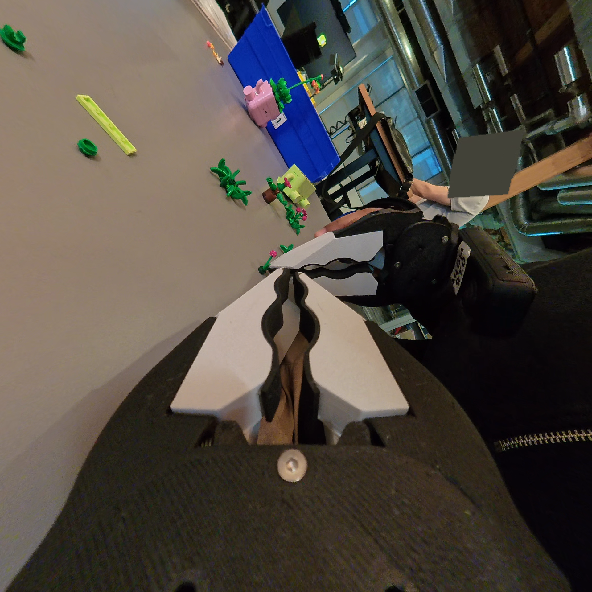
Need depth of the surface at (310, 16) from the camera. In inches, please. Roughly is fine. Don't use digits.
One hundred ninety-one inches.
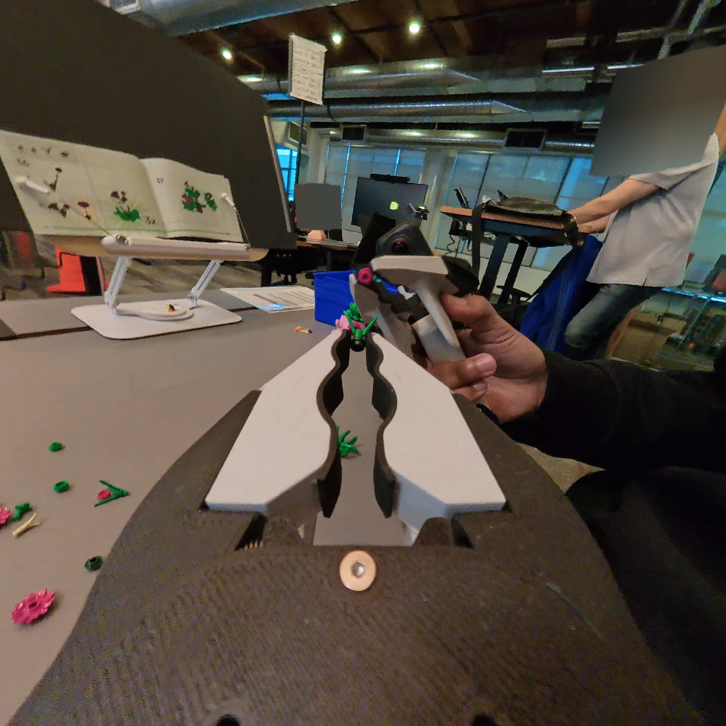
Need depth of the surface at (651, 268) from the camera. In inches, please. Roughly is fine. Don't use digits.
Fifty-eight inches.
